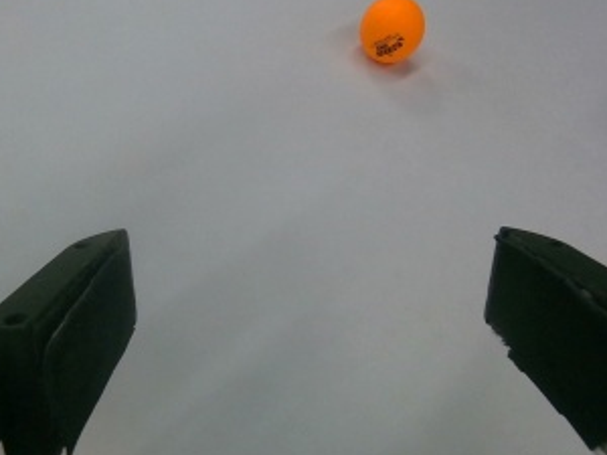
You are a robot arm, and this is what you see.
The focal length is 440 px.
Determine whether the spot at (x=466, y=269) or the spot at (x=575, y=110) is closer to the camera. The spot at (x=466, y=269)
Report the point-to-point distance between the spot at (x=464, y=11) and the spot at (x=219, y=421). 0.34 m
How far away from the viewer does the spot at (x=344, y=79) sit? 0.28 m
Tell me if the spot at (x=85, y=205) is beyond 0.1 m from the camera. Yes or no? Yes
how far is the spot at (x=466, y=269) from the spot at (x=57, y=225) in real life 0.19 m
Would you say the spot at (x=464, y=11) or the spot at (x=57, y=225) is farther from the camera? The spot at (x=464, y=11)
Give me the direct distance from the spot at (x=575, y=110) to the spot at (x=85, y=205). 0.31 m
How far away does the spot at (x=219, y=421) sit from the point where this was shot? 0.16 m
